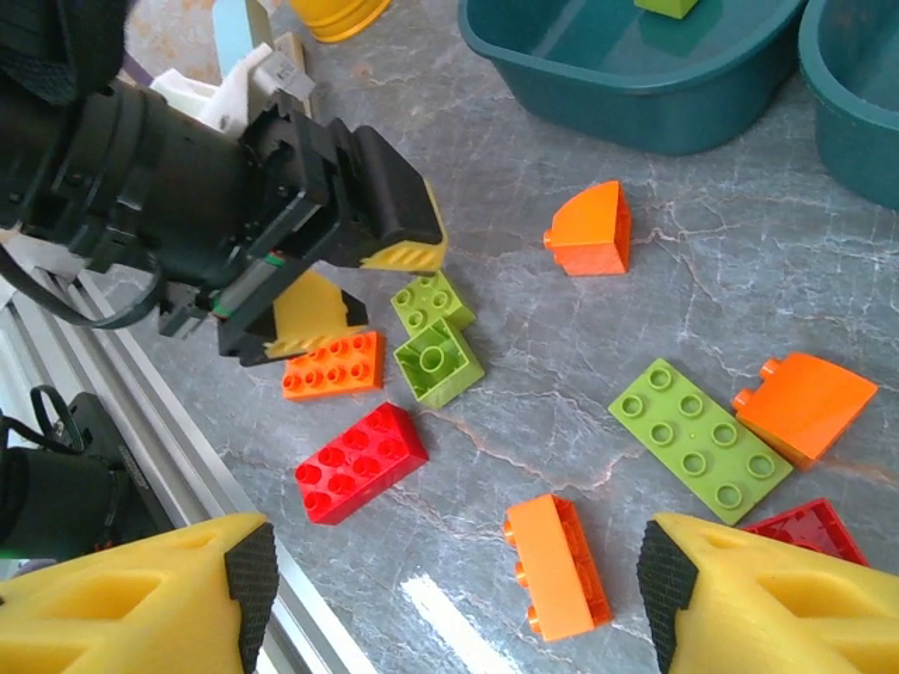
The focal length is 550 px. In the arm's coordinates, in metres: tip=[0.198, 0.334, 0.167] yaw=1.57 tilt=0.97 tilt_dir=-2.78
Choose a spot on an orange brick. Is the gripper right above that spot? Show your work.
Orange brick: at (347, 365)
Spot straight below the gripper: (634, 563)
Offset right in the picture ≈ -0.139 m
Offset up in the picture ≈ 0.104 m
Picture right, in the arm's axes = (cos(yaw), sin(yaw)) = (cos(1.57), sin(1.57)) = (0.001, 1.000)
Picture up, in the arm's axes = (-sin(yaw), cos(yaw)) = (-1.000, 0.001)
Move = offset right × picture right + offset up × picture up = -0.139 × (0.001, 1.000) + 0.104 × (-1.000, 0.001) = (-0.104, -0.139) m
Target = tip + move = (0.198, 0.334) + (-0.104, -0.139) = (0.094, 0.195) m
Distance to move = √((-0.104)² + (-0.139)²) = 0.174 m
Lined up (within 0.02 m)? 0.174 ≥ 0.02, so no
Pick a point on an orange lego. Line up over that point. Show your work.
Orange lego: at (556, 569)
Spot straight below the gripper: (634, 563)
Offset right in the picture ≈ -0.022 m
Offset up in the picture ≈ -0.003 m
Picture right, in the arm's axes = (cos(yaw), sin(yaw)) = (cos(1.57), sin(1.57)) = (0.001, 1.000)
Picture up, in the arm's axes = (-sin(yaw), cos(yaw)) = (-1.000, 0.001)
Move = offset right × picture right + offset up × picture up = -0.022 × (0.001, 1.000) + (-0.003) × (-1.000, 0.001) = (0.003, -0.022) m
Target = tip + move = (0.198, 0.334) + (0.003, -0.022) = (0.201, 0.312) m
Distance to move = √(0.003² + (-0.022)²) = 0.022 m
Lined up before the move (within 0.02 m)? 0.022 ≥ 0.02, so no
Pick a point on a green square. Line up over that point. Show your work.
Green square: at (700, 443)
Spot straight below the gripper: (634, 563)
Offset right in the picture ≈ 0.032 m
Offset up in the picture ≈ 0.042 m
Picture right, in the arm's axes = (cos(yaw), sin(yaw)) = (cos(1.57), sin(1.57)) = (0.001, 1.000)
Picture up, in the arm's axes = (-sin(yaw), cos(yaw)) = (-1.000, 0.001)
Move = offset right × picture right + offset up × picture up = 0.032 × (0.001, 1.000) + 0.042 × (-1.000, 0.001) = (-0.042, 0.032) m
Target = tip + move = (0.198, 0.334) + (-0.042, 0.032) = (0.156, 0.366) m
Distance to move = √((-0.042)² + 0.032²) = 0.053 m
Lined up before the move (within 0.02 m)? 0.053 ≥ 0.02, so no
